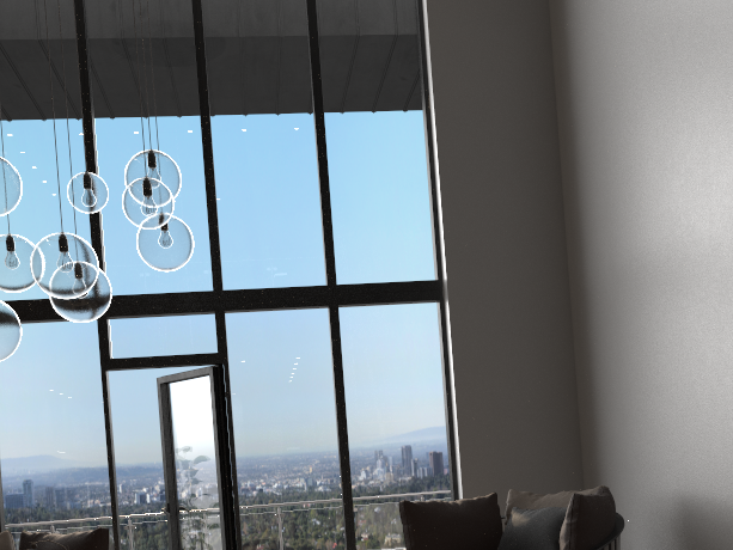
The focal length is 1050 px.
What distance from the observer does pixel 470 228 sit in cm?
813

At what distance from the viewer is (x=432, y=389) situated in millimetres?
8139

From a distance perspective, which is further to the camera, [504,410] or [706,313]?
[504,410]

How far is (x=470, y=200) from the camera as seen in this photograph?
8170mm

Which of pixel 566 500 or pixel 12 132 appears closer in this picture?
pixel 566 500

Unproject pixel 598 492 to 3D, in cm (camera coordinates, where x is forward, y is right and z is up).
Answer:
(616, 140, -130)

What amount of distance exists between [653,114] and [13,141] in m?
4.64

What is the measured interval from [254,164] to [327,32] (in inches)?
46.4

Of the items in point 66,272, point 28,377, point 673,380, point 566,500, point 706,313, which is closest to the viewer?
point 66,272

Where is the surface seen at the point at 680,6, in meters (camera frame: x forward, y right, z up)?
(6.02, 1.73, 1.45)

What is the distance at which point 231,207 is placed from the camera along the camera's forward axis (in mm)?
8242

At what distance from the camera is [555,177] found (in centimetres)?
827

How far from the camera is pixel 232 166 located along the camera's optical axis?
327 inches

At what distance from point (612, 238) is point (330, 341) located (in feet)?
7.51

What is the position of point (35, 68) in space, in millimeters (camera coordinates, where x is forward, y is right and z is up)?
(8286, -2446, 1486)

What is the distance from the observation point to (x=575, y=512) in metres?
5.65

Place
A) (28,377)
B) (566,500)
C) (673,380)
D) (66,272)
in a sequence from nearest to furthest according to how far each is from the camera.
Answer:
(66,272) < (673,380) < (566,500) < (28,377)

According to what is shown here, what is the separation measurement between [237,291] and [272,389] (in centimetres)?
78

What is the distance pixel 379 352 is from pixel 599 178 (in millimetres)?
2100

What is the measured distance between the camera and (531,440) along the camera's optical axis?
25.8 ft

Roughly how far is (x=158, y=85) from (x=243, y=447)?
110 inches

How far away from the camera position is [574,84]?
7.91m

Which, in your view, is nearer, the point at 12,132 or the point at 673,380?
the point at 673,380
